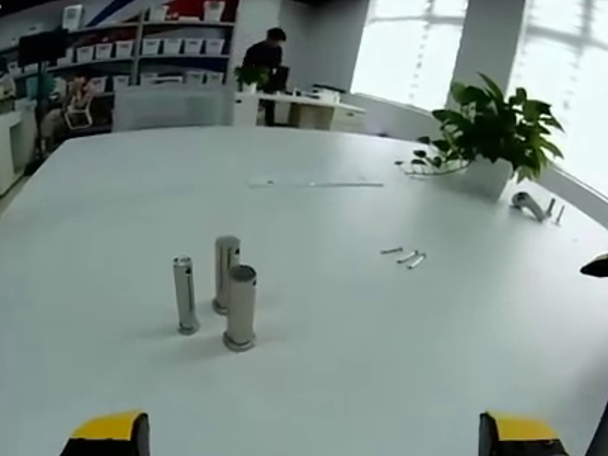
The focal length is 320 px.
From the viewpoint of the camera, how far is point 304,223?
0.435 meters

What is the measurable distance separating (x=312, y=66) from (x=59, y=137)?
3.917 meters

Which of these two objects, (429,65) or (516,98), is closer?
(516,98)

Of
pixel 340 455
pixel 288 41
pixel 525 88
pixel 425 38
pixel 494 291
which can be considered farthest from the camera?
pixel 288 41

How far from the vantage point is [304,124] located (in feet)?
11.710

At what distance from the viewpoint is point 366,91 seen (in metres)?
3.820

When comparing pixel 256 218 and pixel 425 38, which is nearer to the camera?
pixel 256 218

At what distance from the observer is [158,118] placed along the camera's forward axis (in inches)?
37.94

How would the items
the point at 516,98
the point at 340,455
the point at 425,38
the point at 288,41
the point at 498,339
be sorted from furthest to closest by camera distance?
the point at 288,41
the point at 425,38
the point at 516,98
the point at 498,339
the point at 340,455

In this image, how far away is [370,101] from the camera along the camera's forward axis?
3.629 metres

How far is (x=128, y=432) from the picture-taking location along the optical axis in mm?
75

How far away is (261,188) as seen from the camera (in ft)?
1.730

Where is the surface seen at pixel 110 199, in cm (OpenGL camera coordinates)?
(-29.6, 5.5, -42.6)

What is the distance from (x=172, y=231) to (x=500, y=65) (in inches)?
114.85

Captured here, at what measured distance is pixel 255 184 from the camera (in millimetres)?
543

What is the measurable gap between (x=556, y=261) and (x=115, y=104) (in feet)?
4.360

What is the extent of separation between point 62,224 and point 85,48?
5019mm

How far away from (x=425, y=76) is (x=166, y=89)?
2.915 meters

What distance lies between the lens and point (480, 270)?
0.406 m

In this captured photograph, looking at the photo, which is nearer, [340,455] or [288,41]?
[340,455]

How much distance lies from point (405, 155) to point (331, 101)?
267.0cm

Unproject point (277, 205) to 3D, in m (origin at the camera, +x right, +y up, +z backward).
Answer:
(-0.039, 0.034, -0.476)

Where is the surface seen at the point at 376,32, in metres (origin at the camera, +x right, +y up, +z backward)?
(0.912, 2.595, -3.523)
